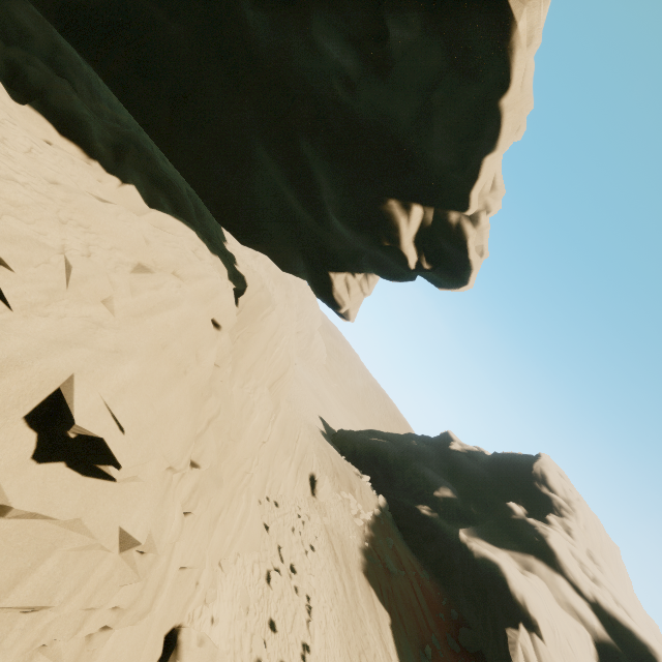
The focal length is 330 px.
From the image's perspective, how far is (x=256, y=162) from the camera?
9984 millimetres

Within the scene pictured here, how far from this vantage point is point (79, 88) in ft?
32.4

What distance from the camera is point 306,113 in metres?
8.33

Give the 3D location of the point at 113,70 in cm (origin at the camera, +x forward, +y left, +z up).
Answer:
(845, 556, 664)

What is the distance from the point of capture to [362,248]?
35.8ft

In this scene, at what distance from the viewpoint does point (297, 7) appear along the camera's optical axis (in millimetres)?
6656

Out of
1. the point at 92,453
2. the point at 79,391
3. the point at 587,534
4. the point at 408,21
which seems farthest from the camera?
the point at 587,534

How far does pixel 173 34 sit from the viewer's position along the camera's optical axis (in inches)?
312

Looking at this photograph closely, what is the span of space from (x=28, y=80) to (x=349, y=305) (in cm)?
1067

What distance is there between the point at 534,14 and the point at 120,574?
35.8 feet

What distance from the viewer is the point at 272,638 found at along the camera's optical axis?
38.5ft

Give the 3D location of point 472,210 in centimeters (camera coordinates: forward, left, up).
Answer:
(891, -380, 325)

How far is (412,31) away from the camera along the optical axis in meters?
6.03

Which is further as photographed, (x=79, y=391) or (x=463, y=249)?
(x=463, y=249)

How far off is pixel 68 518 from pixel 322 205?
30.0ft

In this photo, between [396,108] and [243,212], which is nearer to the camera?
[396,108]

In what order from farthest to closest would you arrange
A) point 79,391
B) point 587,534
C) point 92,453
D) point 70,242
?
point 587,534 → point 70,242 → point 92,453 → point 79,391

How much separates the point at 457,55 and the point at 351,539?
2622 cm

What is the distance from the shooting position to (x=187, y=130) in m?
9.34

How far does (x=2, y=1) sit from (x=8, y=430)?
11444 millimetres

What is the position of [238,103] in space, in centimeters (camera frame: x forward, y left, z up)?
(874, 245, 600)

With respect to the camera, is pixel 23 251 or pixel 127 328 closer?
pixel 23 251

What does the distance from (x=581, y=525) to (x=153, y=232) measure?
4632 centimetres
